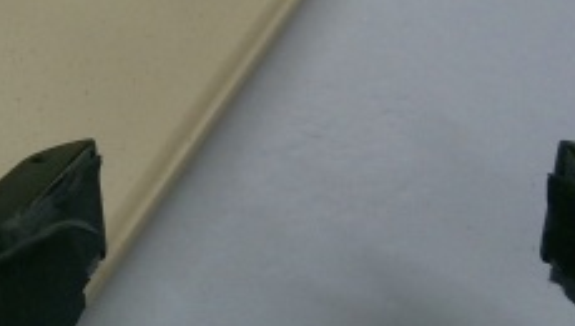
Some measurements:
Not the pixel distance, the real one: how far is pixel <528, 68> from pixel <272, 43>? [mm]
81 millimeters.
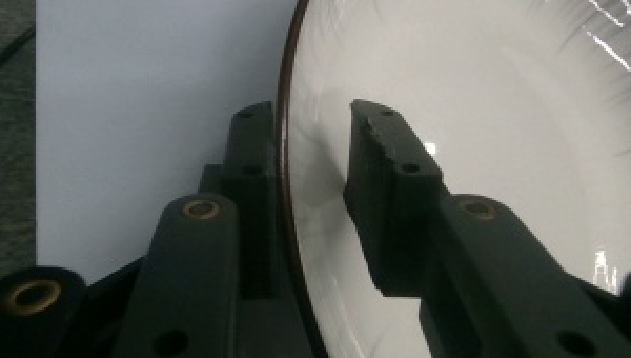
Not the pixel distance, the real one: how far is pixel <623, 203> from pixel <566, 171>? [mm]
27 millimeters.
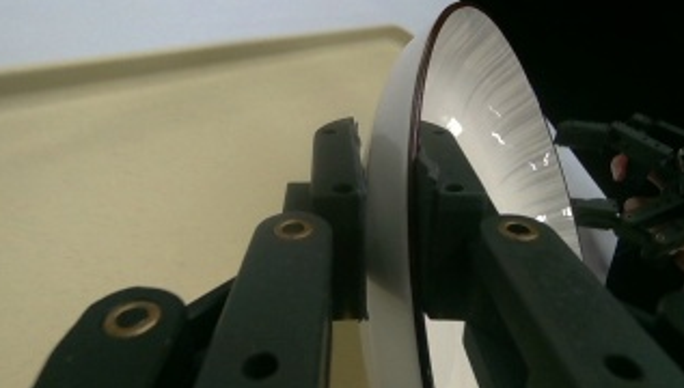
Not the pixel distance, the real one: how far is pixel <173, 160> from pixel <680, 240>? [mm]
328 millimeters.
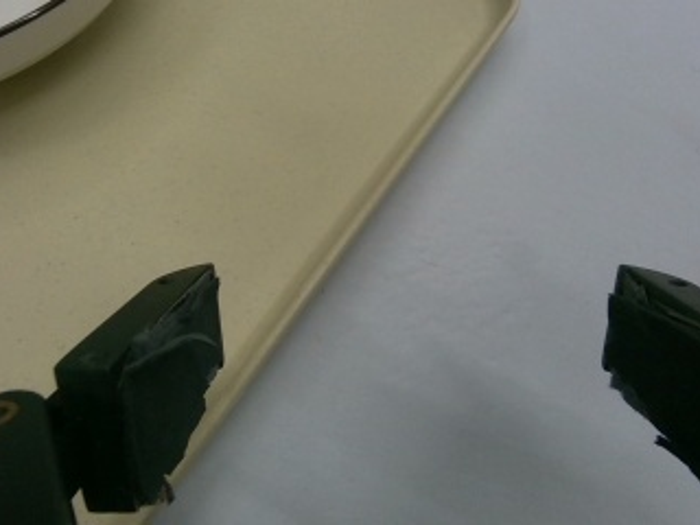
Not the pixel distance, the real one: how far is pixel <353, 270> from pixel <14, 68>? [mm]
124 millimeters.
